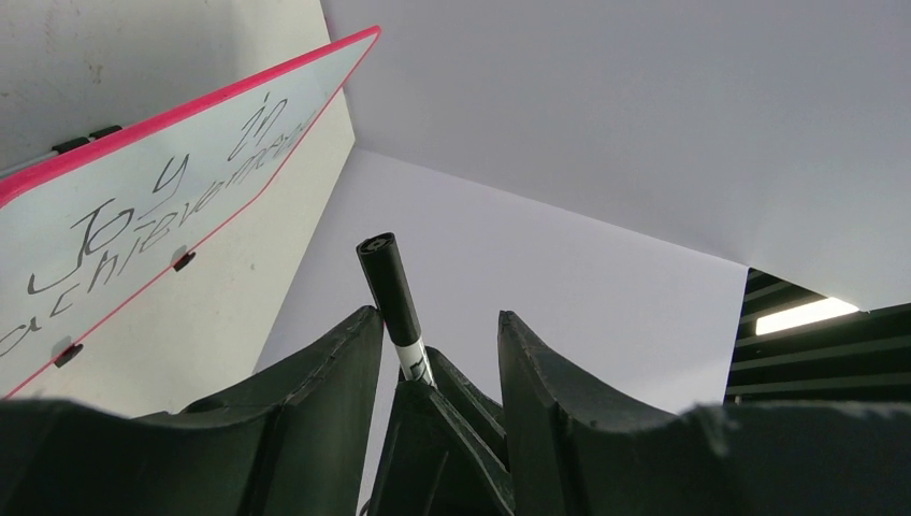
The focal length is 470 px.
Seen from the camera, does the board @ (112, 209) have to move closer or farther to get over to the marker @ (377, 249)?
=> Closer.
Is the marker @ (377, 249) off the gripper's direction of travel by a distance of at most 1 cm?
=> No.
In the camera image, which side of the board @ (112, 209) is the hand on: right or left?
=> Right.
